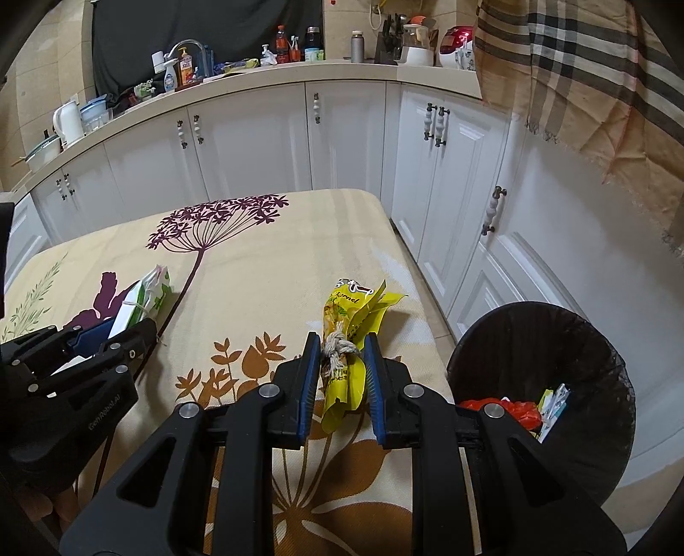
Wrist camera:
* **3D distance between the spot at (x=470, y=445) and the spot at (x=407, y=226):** 1051 millimeters.
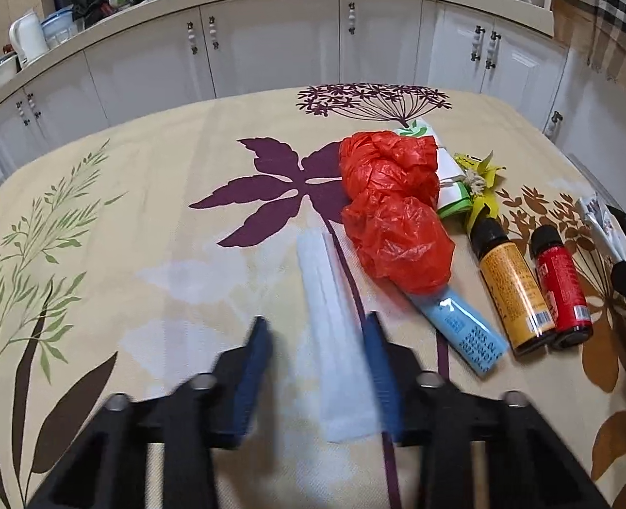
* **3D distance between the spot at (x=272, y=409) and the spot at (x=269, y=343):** 28 millimeters.
